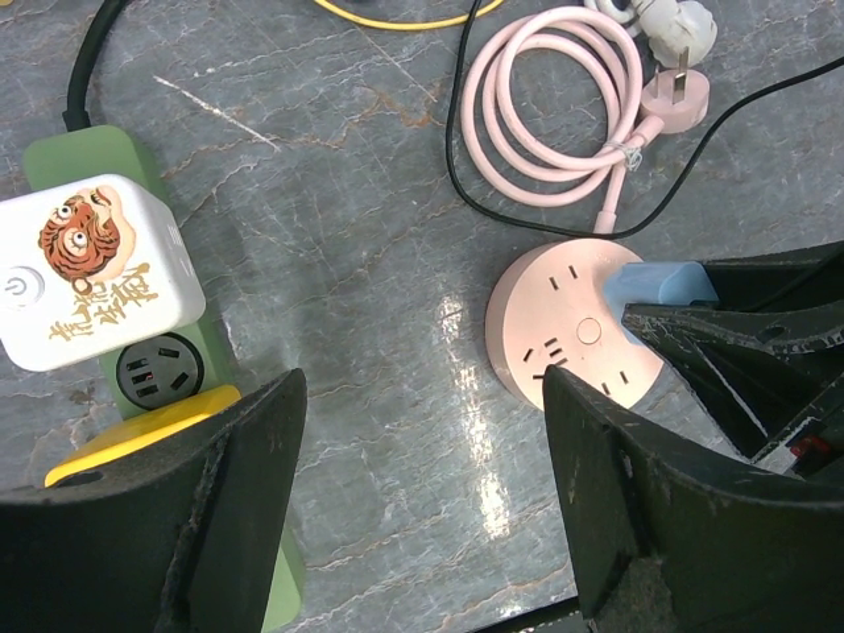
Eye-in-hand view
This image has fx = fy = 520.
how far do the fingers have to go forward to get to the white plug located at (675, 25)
21.7 centimetres
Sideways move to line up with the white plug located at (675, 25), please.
right by 13.5 centimetres
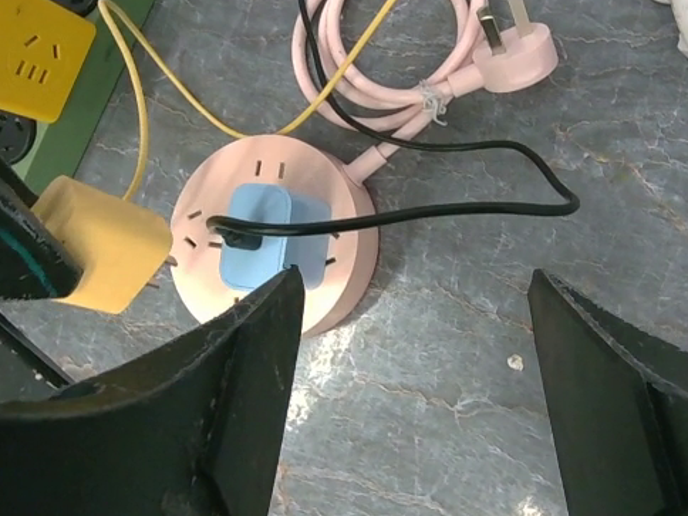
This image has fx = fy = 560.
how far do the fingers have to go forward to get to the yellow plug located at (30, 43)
15.6 centimetres
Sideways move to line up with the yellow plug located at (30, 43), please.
left by 18.9 centimetres
